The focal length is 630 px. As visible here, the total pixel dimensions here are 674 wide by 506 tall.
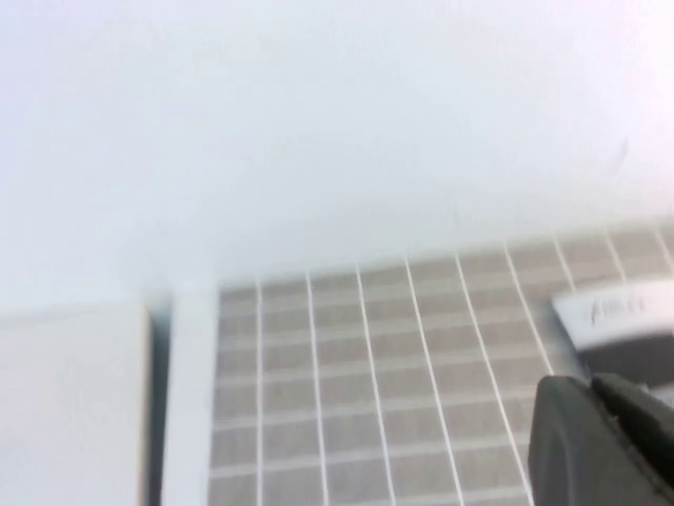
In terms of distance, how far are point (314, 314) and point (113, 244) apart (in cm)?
20.4

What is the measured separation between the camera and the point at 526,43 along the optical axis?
505 millimetres

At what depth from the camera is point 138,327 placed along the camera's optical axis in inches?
24.84

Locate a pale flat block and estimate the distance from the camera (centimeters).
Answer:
(74, 406), 57.0 centimeters

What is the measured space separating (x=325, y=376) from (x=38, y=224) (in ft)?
0.972

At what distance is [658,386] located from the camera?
1.709 feet

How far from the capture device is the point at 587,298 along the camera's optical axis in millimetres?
595

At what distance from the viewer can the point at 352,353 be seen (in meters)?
0.588

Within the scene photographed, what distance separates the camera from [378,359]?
58.1 cm

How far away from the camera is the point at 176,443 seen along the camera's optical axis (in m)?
0.536

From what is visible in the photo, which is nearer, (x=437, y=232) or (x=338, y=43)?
(x=338, y=43)

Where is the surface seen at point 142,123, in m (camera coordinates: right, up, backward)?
(-0.155, 0.112, -0.521)

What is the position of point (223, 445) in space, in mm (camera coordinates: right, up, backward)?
(-91, -153, -531)

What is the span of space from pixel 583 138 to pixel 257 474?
416mm

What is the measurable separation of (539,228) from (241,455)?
376 millimetres

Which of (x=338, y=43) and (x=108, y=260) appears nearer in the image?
(x=338, y=43)

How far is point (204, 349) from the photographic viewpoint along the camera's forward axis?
1.985ft
